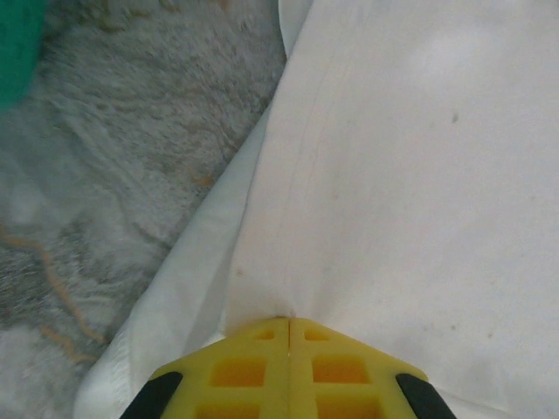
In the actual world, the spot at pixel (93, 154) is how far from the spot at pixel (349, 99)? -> 10.2 cm
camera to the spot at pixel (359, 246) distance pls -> 14.2 cm
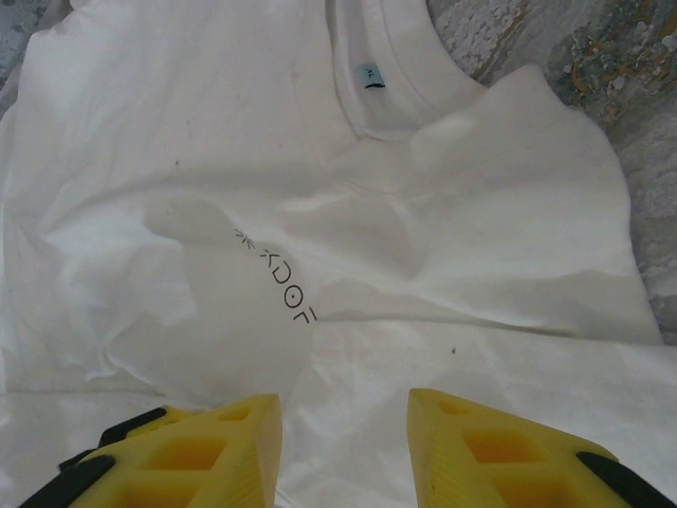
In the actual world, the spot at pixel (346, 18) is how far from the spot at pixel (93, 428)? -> 39.0 cm
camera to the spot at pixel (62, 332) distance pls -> 40.0 cm
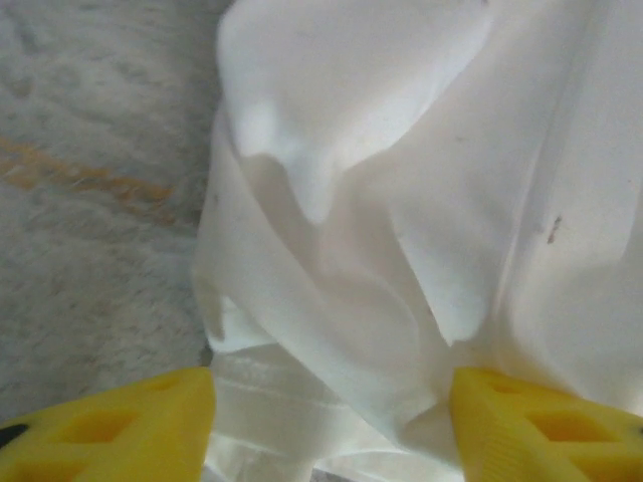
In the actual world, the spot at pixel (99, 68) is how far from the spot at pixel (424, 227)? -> 8.4 cm
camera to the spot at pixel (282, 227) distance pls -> 8.1 cm
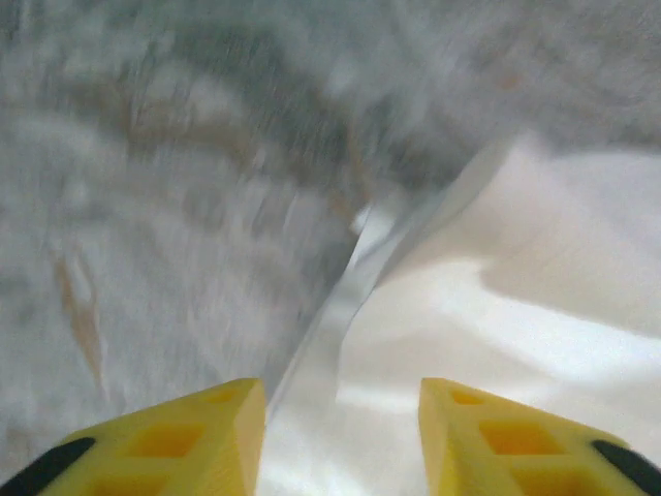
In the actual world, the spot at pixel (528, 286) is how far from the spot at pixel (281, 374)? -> 10.1 cm
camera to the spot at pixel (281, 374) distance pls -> 15.5 cm
